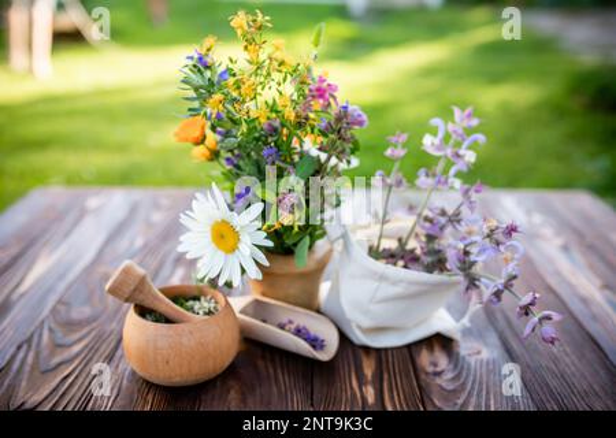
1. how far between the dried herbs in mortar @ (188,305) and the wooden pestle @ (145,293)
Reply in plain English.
The distance is about 1.8 in.
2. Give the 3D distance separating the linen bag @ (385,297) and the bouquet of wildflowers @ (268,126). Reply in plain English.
Somewhere around 6.3 in.
